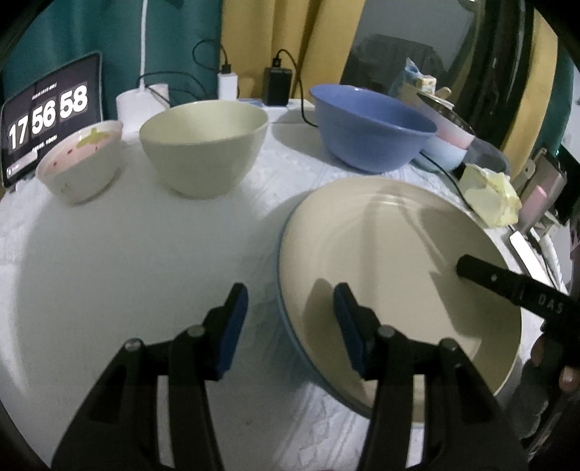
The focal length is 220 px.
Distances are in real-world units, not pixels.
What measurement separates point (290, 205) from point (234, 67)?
0.308m

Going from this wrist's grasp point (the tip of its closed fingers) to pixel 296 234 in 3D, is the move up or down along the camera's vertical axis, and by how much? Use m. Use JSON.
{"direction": "up", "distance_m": 0.035}

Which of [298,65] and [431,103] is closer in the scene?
[431,103]

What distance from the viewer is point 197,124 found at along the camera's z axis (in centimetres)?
20.9

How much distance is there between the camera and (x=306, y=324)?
0.351 ft

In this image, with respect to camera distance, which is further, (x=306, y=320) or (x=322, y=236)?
(x=322, y=236)

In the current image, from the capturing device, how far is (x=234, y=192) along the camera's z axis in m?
0.203

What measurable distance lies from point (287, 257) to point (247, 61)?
1.191 feet

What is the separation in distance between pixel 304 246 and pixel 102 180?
0.211 m

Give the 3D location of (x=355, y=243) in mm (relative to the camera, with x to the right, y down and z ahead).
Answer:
(50, 7, 160)

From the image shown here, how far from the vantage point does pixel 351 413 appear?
9.2 centimetres

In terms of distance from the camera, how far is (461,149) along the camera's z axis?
23.6cm

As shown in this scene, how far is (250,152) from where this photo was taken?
170 millimetres

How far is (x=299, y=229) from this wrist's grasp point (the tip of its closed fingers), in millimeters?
40

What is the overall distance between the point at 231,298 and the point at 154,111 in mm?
329

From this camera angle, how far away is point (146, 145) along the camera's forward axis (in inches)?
5.35

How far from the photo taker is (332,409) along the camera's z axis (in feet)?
0.307

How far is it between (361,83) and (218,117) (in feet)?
2.036

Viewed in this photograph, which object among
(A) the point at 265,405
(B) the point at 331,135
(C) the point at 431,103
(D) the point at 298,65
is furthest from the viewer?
(D) the point at 298,65

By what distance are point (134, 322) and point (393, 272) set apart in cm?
18.0

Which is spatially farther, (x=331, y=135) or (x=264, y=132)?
(x=331, y=135)

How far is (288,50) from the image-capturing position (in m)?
0.296

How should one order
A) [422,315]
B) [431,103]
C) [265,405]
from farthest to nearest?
[431,103], [422,315], [265,405]

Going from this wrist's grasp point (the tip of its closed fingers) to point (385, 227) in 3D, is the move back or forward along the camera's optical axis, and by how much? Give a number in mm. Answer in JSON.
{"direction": "forward", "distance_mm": 44}

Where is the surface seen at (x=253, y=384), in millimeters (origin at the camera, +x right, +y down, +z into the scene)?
(-19, 82, 100)

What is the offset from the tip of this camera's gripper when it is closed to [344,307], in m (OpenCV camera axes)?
(0.026, -0.001, -0.034)

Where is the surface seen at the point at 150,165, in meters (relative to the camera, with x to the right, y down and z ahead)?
(-0.163, -0.081, 0.218)
